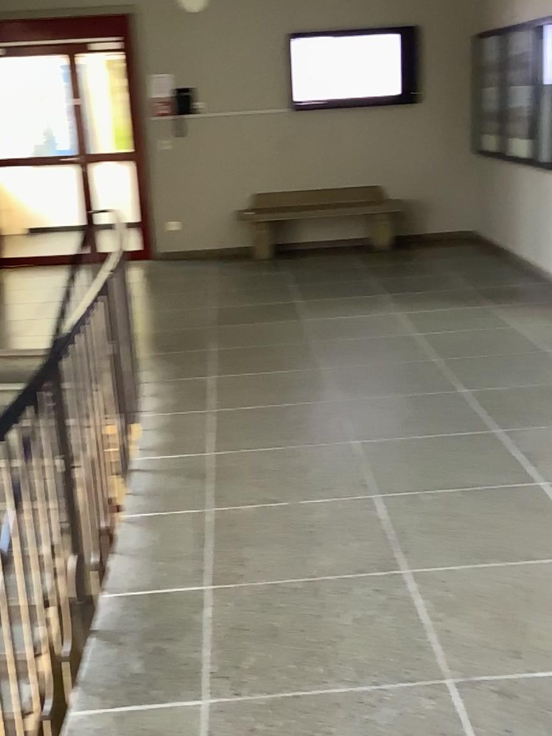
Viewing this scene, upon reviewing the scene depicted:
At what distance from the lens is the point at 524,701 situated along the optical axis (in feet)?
8.90

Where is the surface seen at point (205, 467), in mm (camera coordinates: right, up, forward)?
(-317, -442, 4507)

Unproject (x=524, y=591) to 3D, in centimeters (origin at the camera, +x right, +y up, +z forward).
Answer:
(80, -72, 328)

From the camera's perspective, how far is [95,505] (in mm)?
3425

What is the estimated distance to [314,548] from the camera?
146 inches

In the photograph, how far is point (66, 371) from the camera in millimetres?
3509

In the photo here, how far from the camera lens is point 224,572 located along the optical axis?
356 cm

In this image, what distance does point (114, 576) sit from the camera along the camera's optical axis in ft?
11.8

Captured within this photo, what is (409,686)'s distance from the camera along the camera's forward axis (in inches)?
111

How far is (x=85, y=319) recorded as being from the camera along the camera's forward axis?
3.80 meters

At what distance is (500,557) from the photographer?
3.52 metres
